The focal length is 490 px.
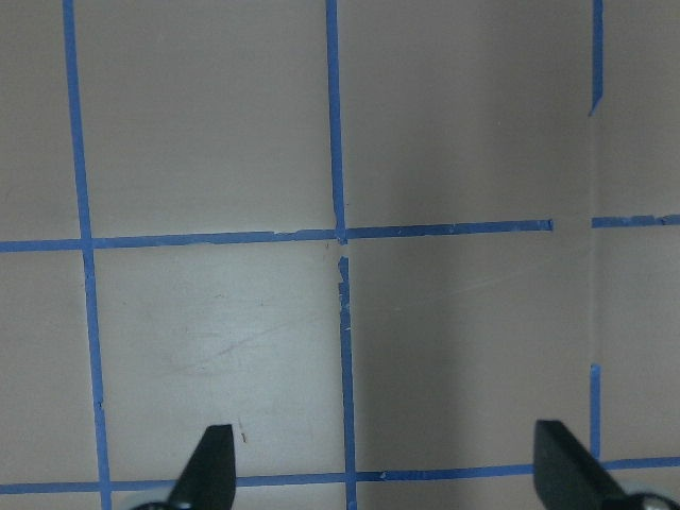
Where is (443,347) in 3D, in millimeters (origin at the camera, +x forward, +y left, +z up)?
(471, -96, -87)

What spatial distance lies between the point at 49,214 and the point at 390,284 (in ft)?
1.067

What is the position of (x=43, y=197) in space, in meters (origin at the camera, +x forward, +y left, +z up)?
(0.457, 0.279, 0.056)

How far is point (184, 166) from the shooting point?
45.6 centimetres

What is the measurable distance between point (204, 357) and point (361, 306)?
15.8 centimetres

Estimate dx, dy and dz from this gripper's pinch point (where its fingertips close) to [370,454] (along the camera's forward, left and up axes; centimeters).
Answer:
(31.9, -1.4, -13.4)

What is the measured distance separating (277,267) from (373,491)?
0.239 m

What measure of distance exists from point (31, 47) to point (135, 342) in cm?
28.6

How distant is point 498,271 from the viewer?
1.525ft

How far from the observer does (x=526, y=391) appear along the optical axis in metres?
0.475

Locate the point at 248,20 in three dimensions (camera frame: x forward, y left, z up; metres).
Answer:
(0.445, 0.086, 0.214)

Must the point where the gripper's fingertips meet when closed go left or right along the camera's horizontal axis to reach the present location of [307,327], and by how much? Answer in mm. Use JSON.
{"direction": "left", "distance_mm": 46}

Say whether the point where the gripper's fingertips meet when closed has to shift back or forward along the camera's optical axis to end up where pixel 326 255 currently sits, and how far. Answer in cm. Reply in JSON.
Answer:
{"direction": "forward", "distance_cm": 30.3}

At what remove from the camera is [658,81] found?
45.1 centimetres

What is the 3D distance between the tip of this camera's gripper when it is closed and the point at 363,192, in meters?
0.321

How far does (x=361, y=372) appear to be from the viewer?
0.473m

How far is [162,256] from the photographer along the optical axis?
463mm

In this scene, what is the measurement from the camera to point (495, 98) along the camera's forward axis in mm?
452

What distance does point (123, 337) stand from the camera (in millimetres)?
469

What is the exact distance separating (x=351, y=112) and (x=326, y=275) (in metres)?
0.153

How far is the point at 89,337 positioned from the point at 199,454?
39.8cm

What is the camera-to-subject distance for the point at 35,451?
47.7 cm
